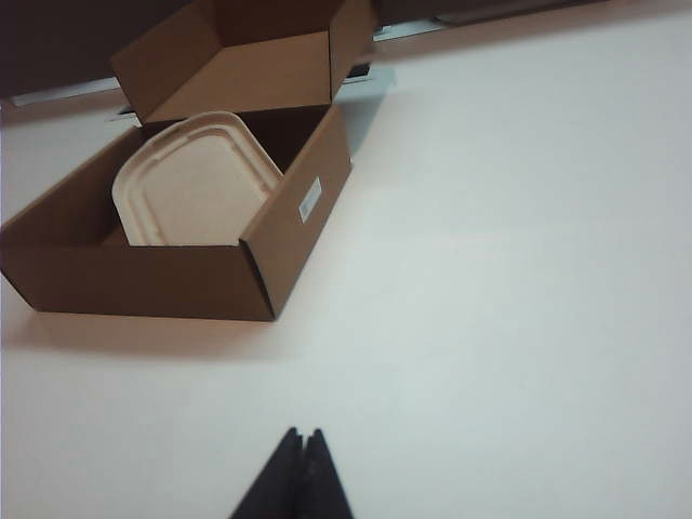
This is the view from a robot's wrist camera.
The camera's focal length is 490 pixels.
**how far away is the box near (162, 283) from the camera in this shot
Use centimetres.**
30.7

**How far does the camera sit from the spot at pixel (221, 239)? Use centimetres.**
34.4

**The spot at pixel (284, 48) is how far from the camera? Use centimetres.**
53.5

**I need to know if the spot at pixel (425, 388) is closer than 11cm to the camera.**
No

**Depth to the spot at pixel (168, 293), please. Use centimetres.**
31.3

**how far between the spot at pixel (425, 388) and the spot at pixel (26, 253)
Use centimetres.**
26.9

